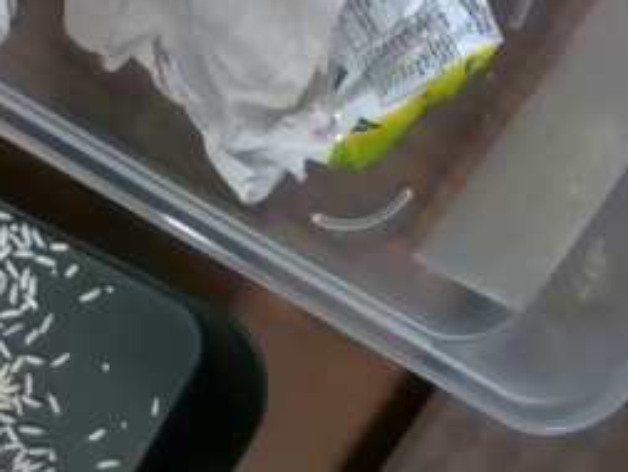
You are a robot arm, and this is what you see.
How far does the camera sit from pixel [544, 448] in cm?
28.2 cm
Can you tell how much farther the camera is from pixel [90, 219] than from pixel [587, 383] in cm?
6.2 cm
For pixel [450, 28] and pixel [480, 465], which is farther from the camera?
pixel [480, 465]
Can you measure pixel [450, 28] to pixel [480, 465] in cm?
14.1 cm
